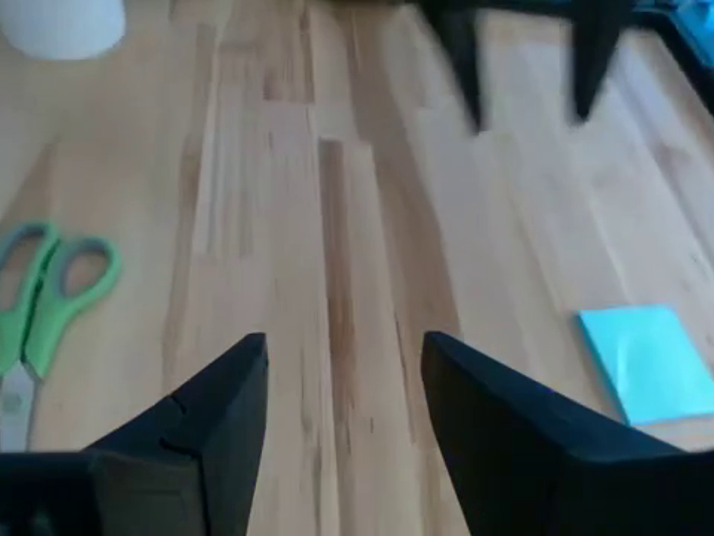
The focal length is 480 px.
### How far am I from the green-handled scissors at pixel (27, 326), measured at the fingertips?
229 mm.

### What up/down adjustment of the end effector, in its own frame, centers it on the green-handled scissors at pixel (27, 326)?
Down 68 mm.

